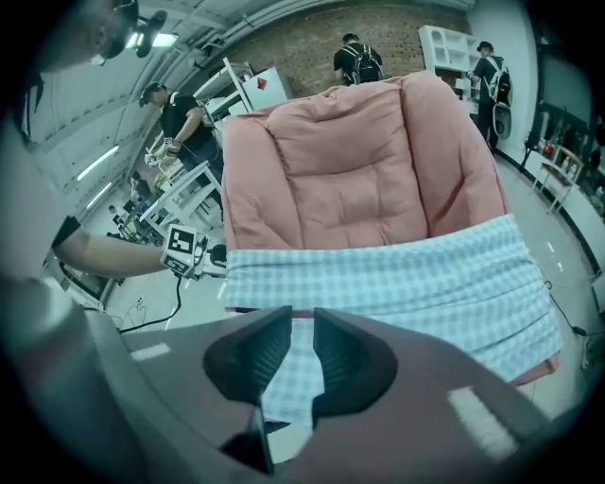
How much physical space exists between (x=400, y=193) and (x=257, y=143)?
0.370 meters

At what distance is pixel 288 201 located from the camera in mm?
332

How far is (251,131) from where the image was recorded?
11.45 inches

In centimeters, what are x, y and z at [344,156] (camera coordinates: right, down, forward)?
(9.4, -19.6, 31.3)

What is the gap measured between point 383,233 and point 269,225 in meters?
0.290

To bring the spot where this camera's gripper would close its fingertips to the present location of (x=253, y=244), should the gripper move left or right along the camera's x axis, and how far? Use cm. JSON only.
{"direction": "left", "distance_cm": 9.6}

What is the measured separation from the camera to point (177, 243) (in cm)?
23.9

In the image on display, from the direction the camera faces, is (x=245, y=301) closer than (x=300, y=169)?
Yes

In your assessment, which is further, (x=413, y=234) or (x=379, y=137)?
(x=413, y=234)

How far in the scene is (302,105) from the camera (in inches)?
10.38

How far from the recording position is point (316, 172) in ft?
1.125

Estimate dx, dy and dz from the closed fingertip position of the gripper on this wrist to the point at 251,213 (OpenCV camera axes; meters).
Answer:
(-0.104, -0.101, 0.172)

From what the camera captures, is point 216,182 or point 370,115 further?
point 216,182

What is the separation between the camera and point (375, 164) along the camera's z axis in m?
0.321

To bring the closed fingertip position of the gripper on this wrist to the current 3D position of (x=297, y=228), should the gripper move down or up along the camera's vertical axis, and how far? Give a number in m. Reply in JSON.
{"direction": "up", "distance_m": 0.074}

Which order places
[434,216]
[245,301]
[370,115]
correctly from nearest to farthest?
[245,301], [370,115], [434,216]

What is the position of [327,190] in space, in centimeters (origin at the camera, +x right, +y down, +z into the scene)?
(5.5, -11.9, 35.3)

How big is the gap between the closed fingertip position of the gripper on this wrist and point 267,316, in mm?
27

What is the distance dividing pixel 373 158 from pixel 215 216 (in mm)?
2394

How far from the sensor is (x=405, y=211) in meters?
0.317

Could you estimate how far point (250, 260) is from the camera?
0.240 metres

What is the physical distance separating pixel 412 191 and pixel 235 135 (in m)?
0.456

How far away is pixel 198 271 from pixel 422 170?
593mm

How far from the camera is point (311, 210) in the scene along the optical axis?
0.364 metres

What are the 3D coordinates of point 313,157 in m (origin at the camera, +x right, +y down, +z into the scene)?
(0.018, -0.195, 0.322)

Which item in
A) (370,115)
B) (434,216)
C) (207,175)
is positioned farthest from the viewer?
(207,175)

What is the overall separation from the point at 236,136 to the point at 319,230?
0.313 meters
